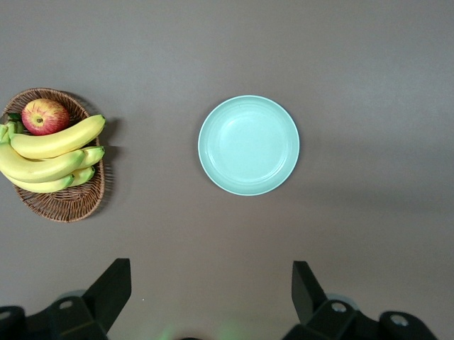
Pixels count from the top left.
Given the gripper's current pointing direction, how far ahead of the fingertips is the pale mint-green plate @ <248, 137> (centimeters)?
40.4 centimetres in the pointing direction.

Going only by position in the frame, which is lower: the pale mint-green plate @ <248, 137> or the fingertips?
The fingertips are lower in the frame.

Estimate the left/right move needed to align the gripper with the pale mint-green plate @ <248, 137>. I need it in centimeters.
For the pale mint-green plate @ <248, 137>: 4.9 centimetres right.

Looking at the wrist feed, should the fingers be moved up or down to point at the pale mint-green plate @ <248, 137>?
Direction: up.

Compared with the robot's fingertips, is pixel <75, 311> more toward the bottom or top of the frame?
Pixel <75, 311> is closer to the bottom edge than the robot's fingertips.

